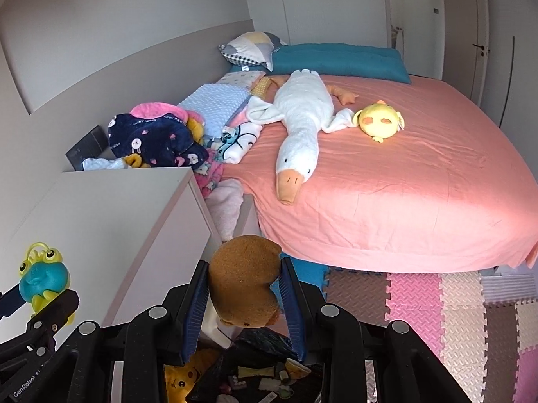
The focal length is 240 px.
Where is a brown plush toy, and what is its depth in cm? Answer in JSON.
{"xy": [245, 265], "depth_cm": 10.5}
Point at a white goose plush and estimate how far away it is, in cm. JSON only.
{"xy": [303, 103], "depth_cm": 89.9}
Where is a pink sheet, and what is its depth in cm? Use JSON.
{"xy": [443, 197], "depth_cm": 61.9}
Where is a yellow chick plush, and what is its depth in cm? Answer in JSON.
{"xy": [380, 121], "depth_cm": 81.8}
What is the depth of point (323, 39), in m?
2.136
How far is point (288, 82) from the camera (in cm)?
103.8
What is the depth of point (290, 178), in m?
0.722
